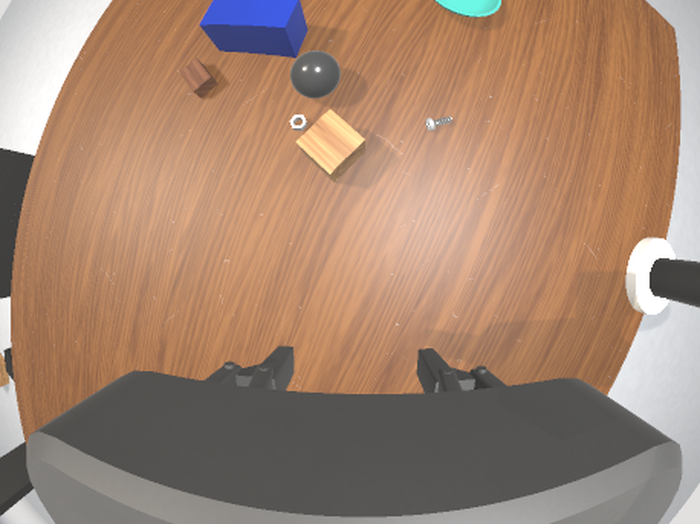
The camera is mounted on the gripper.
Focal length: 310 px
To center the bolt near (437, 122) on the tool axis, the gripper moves 70 millimeters right and 161 millimeters up.
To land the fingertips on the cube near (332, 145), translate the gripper 18 millimeters left, 130 millimeters up and 80 millimeters forward.
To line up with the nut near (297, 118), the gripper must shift left.
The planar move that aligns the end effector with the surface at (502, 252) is 131 millimeters right and 48 millimeters up.
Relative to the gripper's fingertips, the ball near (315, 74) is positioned 32 millimeters left, 191 millimeters up and 78 millimeters forward.
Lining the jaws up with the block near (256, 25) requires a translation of 84 millimeters left and 241 millimeters up.
